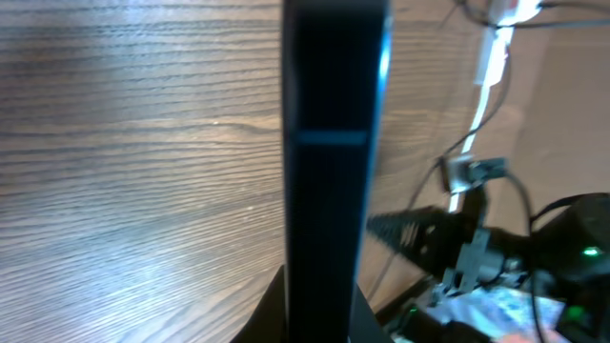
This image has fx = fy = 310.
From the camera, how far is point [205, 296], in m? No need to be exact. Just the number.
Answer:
0.28
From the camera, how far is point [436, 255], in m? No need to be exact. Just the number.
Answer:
0.31
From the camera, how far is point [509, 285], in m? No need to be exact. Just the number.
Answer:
0.31
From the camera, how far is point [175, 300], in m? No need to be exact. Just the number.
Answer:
0.26
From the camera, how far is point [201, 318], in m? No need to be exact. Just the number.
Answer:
0.29
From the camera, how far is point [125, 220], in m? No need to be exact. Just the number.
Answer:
0.21
